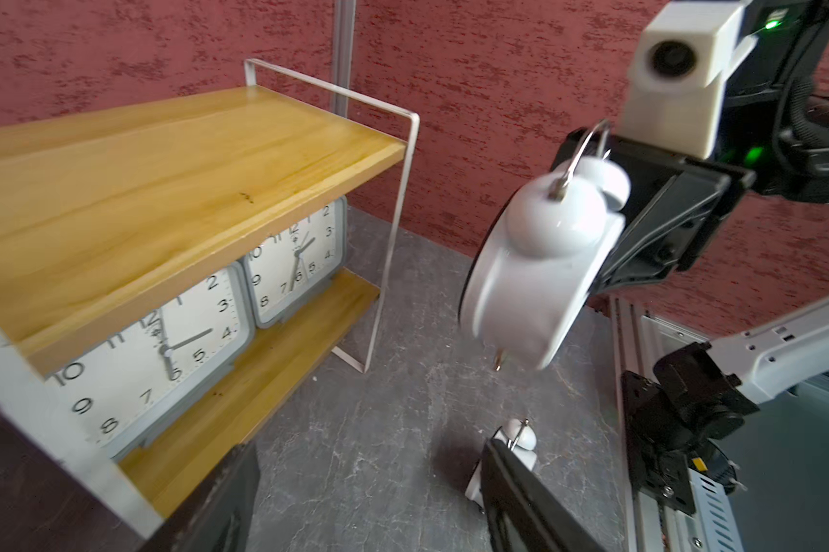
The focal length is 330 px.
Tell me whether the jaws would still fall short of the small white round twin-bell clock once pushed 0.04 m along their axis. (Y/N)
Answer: Y
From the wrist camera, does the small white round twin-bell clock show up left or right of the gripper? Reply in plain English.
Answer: Looks like right.
